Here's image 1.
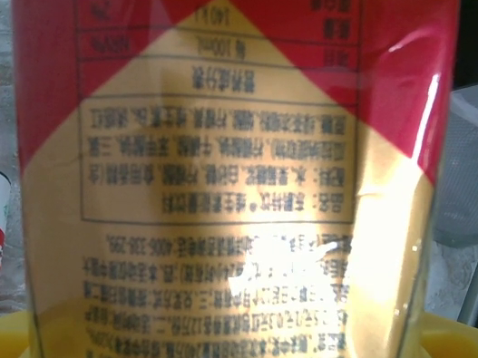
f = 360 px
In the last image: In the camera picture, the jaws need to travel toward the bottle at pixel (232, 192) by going up.
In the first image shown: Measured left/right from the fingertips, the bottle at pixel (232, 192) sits 0.1 cm right.
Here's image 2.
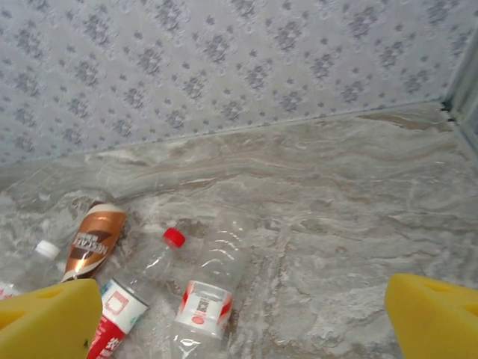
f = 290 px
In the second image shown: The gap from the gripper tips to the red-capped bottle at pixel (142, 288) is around 38.3 cm.
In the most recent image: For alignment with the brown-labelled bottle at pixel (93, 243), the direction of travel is left.
